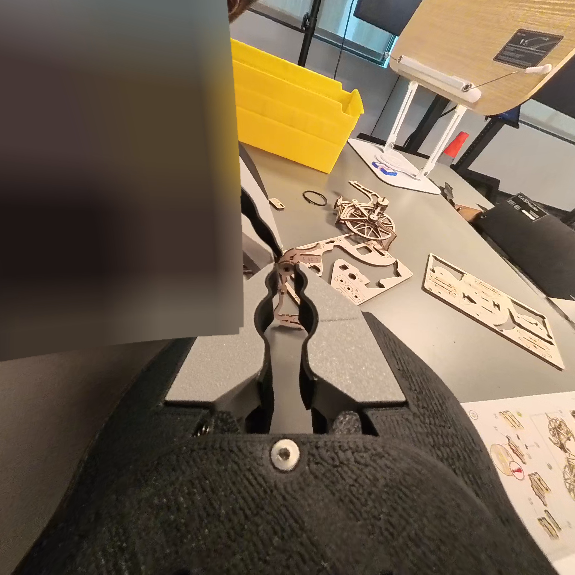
The point at (338, 116) has a depth from the camera of 0.358 meters.
The depth of the point at (209, 416) is 0.062 meters.
The estimated distance from the point at (417, 92) to the point at (537, 36) is 2.571 meters.
The actual distance between the point at (555, 114) and the point at (338, 116) is close to 4.162 meters.
In this image, the depth of the point at (512, 68) is roughly 0.357 meters.
